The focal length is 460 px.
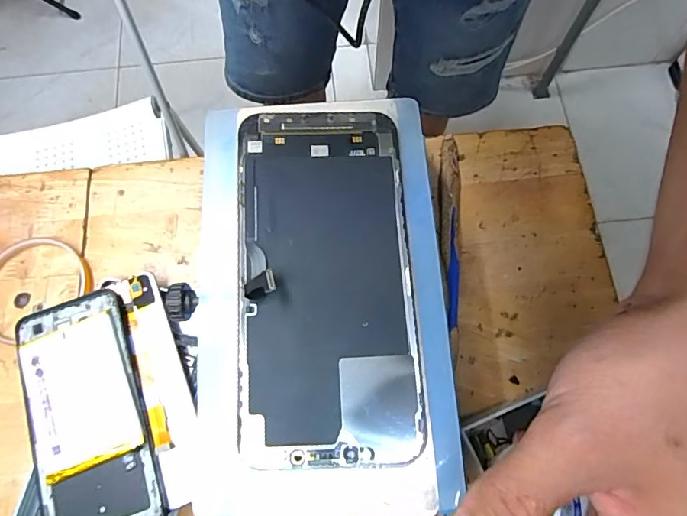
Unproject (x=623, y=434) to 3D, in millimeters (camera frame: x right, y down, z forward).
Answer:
(87, 55, 142)

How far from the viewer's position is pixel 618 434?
14.2 cm

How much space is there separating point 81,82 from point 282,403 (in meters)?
1.391

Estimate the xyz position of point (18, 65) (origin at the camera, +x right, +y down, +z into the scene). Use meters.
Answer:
(-0.912, -0.538, 1.278)

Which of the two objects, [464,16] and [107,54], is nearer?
[464,16]

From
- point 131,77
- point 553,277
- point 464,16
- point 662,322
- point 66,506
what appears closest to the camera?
point 662,322

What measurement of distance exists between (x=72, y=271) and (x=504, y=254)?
33.3cm

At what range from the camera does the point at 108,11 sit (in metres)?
1.338

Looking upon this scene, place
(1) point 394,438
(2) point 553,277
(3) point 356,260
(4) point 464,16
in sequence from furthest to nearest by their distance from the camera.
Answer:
(4) point 464,16 > (2) point 553,277 > (3) point 356,260 > (1) point 394,438

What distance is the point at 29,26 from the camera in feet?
4.335

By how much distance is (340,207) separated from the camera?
211 millimetres

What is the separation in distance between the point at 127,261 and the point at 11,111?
1218 millimetres

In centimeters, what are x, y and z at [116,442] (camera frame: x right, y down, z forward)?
(-14.3, 11.6, 27.8)

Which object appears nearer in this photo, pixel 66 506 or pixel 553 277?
pixel 66 506

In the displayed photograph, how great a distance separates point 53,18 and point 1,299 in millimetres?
1370

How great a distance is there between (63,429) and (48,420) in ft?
0.040

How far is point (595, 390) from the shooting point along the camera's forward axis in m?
0.147

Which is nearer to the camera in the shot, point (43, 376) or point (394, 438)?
point (394, 438)

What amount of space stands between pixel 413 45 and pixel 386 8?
17.84 inches

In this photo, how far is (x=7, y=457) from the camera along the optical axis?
0.301 metres

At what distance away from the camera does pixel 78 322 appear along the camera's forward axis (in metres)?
0.308

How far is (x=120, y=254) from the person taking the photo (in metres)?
0.351

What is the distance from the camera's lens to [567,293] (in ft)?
1.102
